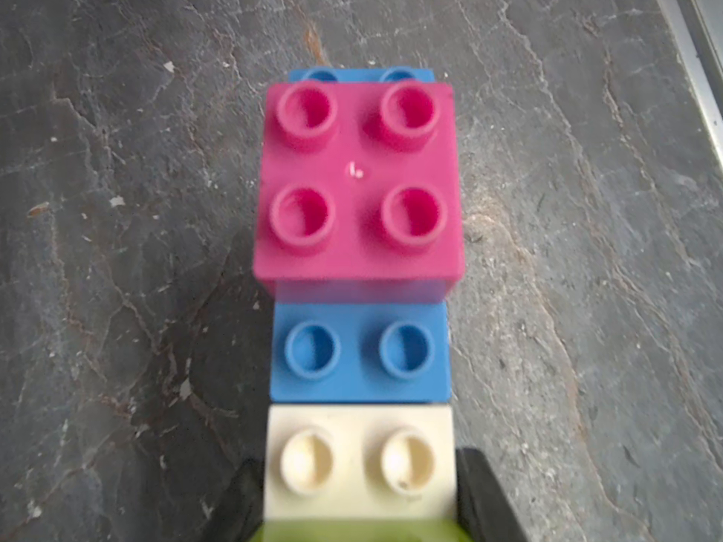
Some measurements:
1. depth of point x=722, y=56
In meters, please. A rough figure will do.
0.22 m
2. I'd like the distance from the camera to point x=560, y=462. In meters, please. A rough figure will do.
0.17 m
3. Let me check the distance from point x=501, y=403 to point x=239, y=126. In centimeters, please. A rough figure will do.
13 cm
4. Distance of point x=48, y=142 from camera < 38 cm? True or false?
true
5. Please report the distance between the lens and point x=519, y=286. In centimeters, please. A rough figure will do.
18 cm
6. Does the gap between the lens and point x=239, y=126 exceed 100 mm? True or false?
true
